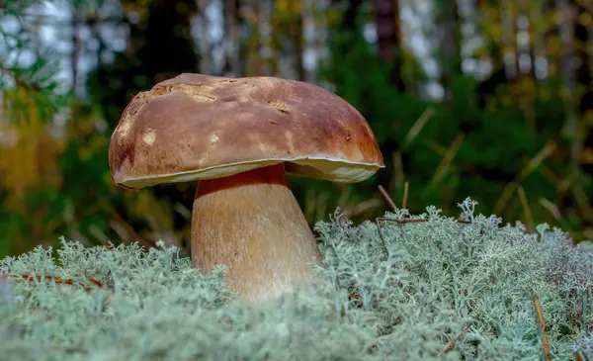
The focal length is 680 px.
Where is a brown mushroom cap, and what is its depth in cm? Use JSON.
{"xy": [239, 133], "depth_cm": 29.0}
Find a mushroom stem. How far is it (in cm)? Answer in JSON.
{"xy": [253, 232], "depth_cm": 33.2}
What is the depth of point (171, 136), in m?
0.296
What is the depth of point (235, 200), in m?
0.336
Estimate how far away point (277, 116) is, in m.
0.299
